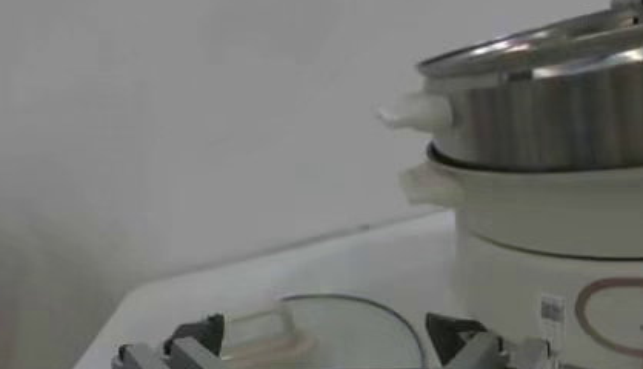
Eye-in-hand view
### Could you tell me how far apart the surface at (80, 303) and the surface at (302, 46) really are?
Roughly 504 mm.

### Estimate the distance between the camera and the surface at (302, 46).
Roughly 670 mm.

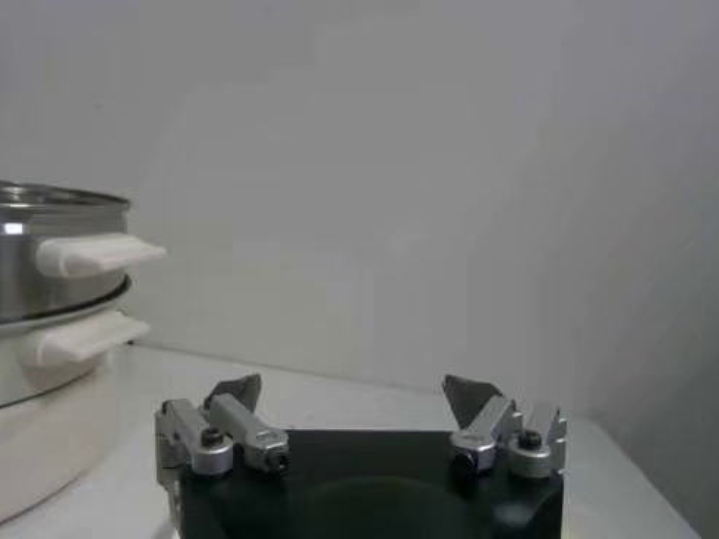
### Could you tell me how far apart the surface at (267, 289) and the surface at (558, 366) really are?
Roughly 384 mm.

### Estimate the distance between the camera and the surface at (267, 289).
Roughly 637 mm.

